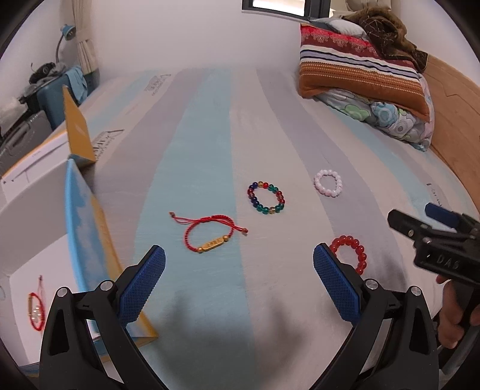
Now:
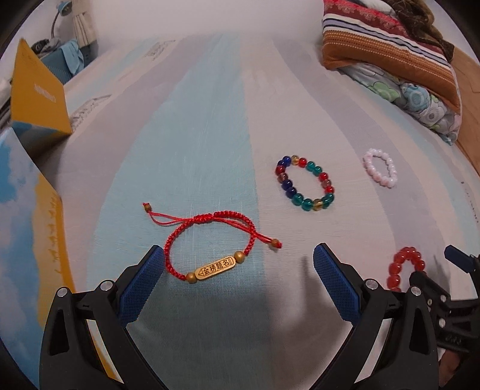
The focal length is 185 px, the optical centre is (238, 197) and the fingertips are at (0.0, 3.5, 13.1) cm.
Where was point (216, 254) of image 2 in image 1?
[213, 237]
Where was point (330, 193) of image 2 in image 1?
[281, 203]
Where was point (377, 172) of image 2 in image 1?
[322, 187]
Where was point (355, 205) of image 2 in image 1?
[300, 209]
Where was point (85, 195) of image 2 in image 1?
[126, 208]
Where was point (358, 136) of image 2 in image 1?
[314, 161]
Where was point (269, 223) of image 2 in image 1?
[242, 220]
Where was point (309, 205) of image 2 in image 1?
[266, 211]
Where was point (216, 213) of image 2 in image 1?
[212, 216]
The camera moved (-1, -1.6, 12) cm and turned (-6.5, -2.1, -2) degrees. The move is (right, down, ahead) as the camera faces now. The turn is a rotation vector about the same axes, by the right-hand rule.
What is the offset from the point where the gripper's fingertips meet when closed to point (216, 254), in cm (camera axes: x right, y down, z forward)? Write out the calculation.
Match in image 1: (213, 237)
Lens distortion: small
With the camera's turn undone = (213, 237) rotated by (6.5, 2.1, 2) degrees = (219, 215)
Parallax in y = 215 - 254 = -39 px
Pixels from centre = 215 - 197 = 18 px
Depth = (focal length * move down - pixels from centre * move ahead) / parallax = (185 * (-1.6) - 18 * 12) / (-39) = (-296 - 216) / (-39) = -512 / (-39) = 13.1 cm
Right of the camera ~ -1.6 cm
Down from the camera ~ 4.2 cm
Offset = (right, down, depth) - fingertips = (-1.6, 4.2, 13.1) - (0.0, 3.5, 13.1) = (-1.6, 0.7, 0.0) cm
Between the fingers? yes
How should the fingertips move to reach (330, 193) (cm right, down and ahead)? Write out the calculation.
Match in image 1: (281, 203)
Lens distortion: too large to triangulate
Depth by eye ~ 16.2 cm
Right of the camera ~ 8.8 cm
Down from the camera ~ -0.3 cm
Offset = (right, down, depth) - fingertips = (8.8, -0.3, 16.2) - (0.0, 3.5, 13.1) = (8.8, -3.8, 3.1) cm
Between the fingers? no
